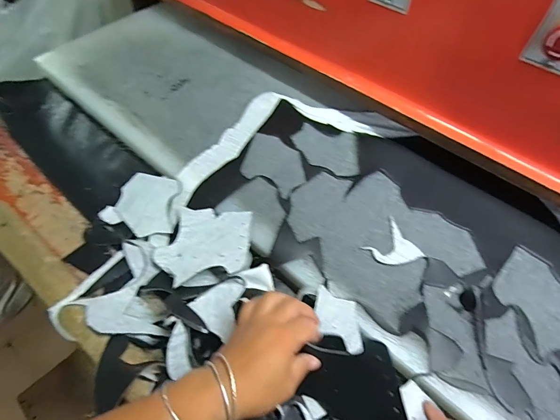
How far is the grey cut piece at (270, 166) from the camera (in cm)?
57.2
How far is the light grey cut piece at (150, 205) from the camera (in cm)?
55.2
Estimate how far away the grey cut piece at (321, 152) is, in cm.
58.6
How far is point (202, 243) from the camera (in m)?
0.475
